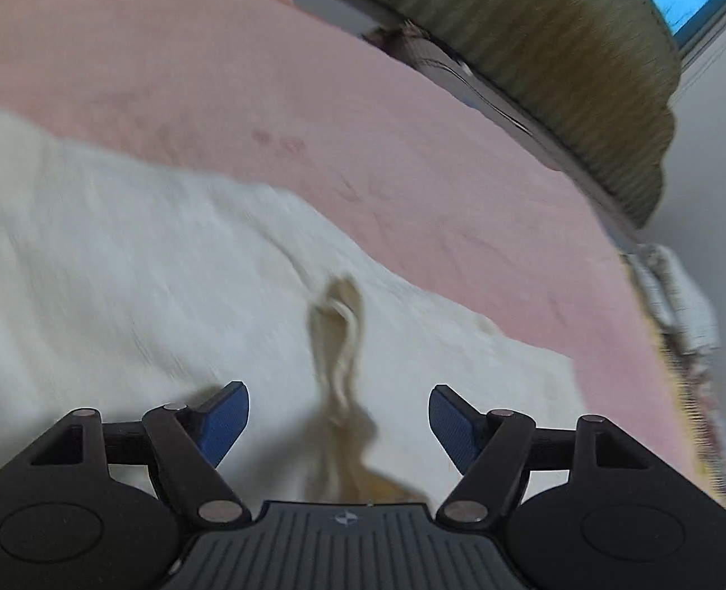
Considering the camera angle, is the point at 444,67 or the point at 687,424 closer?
the point at 687,424

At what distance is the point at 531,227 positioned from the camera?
1.879 ft

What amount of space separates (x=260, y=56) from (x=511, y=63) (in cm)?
130.6

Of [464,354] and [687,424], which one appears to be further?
[687,424]

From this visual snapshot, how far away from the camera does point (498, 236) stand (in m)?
0.478

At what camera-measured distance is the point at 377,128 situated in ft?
1.448

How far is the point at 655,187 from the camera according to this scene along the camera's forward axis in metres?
1.814

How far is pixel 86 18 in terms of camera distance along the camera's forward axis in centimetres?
25.3

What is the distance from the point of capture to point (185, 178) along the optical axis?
0.719 ft

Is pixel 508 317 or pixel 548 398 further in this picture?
pixel 508 317

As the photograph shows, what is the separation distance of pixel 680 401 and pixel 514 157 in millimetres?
667

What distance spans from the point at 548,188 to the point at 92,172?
0.807 m

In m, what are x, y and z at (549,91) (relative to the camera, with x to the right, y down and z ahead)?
(0.754, -0.812, 1.412)

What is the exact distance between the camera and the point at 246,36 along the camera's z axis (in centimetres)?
39.1

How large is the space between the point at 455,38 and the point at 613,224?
98.0 cm

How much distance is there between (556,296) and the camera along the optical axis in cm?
49.4

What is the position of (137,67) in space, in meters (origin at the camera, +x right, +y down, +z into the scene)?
(-0.177, -0.181, 0.260)
